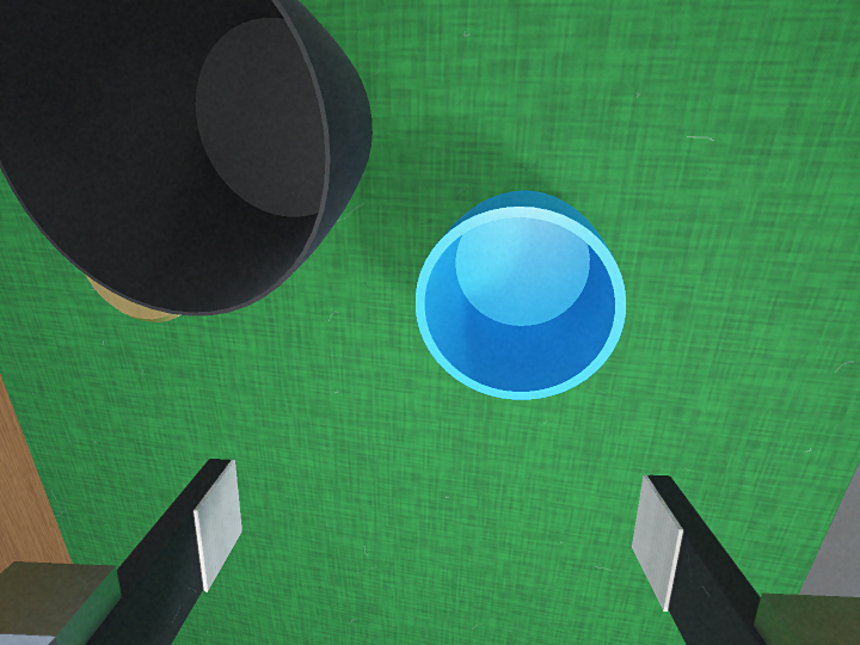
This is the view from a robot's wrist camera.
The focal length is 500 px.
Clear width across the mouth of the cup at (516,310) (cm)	9
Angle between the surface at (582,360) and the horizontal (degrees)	89
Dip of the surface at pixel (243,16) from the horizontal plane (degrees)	76
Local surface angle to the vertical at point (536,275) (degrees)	90
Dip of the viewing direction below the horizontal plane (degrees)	64
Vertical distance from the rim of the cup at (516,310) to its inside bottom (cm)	7
